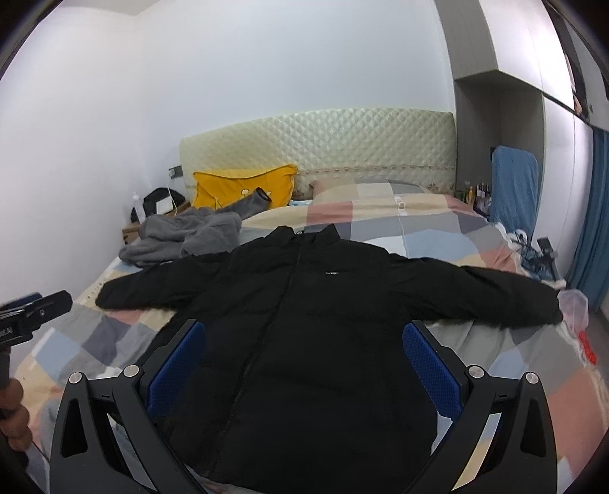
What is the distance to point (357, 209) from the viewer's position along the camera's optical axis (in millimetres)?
931

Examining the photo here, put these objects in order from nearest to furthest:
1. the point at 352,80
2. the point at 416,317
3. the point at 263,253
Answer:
the point at 416,317
the point at 263,253
the point at 352,80

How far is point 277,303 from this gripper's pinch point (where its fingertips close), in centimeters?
36.6

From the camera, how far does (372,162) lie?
1197 millimetres

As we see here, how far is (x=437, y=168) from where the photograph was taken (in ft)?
3.74

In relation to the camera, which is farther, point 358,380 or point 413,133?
point 413,133

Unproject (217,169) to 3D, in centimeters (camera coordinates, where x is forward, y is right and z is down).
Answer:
(132.2, -52.2, -51.9)

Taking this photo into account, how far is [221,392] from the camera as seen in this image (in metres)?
0.28

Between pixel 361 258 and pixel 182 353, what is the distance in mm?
551

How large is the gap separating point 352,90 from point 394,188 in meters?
0.64

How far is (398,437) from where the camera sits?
0.674 feet

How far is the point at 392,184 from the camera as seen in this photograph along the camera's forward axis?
1078 mm

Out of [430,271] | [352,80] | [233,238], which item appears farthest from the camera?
[352,80]

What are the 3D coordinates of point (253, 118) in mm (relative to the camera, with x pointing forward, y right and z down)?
(1245, -297, -825)

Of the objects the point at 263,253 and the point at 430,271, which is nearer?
the point at 430,271

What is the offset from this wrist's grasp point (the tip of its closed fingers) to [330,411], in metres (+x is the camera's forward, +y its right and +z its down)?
(0.120, 0.036, 0.167)

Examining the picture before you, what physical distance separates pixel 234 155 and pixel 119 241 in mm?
1027

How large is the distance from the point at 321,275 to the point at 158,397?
1.661 feet

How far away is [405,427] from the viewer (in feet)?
0.70

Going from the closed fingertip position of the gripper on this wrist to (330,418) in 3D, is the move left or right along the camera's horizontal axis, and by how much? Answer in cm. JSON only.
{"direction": "right", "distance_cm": 3.4}

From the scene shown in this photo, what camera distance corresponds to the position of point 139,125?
1.32 meters

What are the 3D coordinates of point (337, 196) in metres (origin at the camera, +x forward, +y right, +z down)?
(1.054, 0.167, -0.264)

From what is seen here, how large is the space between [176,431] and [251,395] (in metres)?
0.13

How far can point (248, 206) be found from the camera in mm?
1102

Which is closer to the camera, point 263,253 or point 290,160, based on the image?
point 263,253

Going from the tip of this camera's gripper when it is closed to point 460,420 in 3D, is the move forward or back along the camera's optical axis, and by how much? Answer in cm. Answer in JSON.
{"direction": "back", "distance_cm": 8.6}

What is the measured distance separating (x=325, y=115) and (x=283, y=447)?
136.2cm
